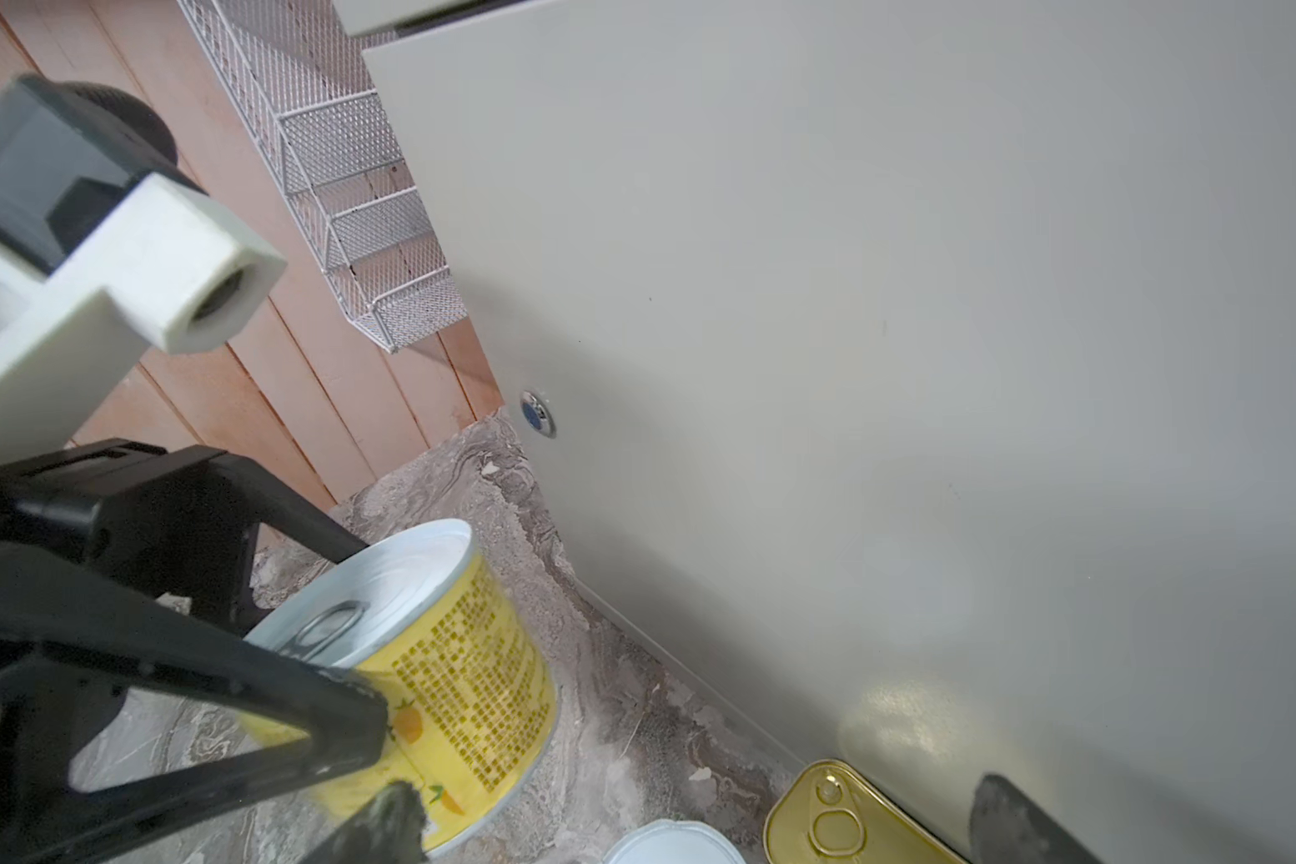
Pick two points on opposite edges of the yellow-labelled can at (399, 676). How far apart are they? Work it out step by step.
Physical size ≈ 8.8 cm
Opposite edges: (338, 566), (480, 820)
Size in pixels = √((480 − 338)² + (820 − 566)²) = 291 px
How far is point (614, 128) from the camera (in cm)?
15.3
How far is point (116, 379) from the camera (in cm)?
14.1
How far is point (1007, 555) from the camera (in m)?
0.14
